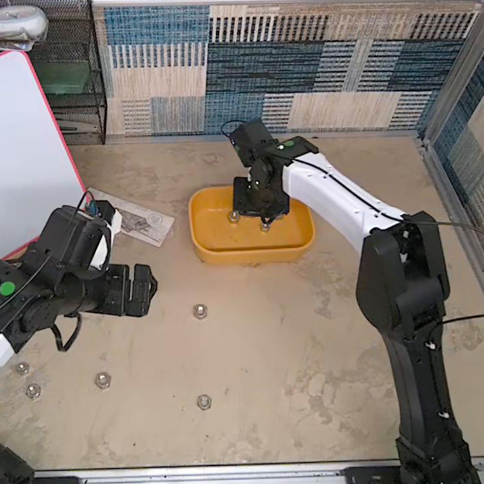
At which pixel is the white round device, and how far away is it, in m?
(2, 19), 0.915 m
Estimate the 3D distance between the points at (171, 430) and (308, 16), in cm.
82.4
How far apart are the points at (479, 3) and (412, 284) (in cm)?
70.1
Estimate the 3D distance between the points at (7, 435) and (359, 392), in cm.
59.1
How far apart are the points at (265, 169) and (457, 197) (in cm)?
67.1
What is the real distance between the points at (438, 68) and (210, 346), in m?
0.795
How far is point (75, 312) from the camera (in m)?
0.603
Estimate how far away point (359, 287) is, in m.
0.617
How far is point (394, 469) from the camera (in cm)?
76.9
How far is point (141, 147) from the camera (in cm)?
122.6
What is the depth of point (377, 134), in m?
1.262
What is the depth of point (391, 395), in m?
0.847
